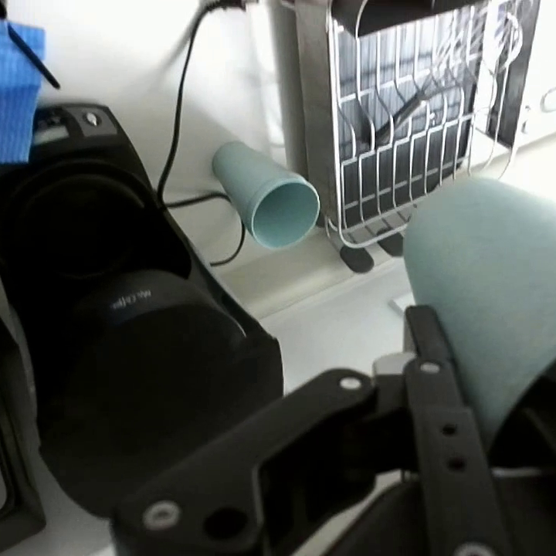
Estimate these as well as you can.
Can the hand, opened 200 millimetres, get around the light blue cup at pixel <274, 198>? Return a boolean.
True

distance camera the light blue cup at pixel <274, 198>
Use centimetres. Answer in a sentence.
From the viewpoint of this photo, the light blue cup at pixel <274, 198> is 68.1 centimetres away.

